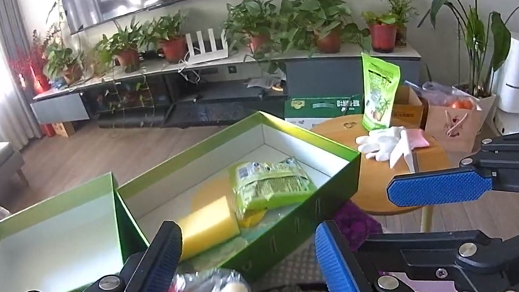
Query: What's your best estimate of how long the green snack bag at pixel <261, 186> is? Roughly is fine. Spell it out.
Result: eleven centimetres
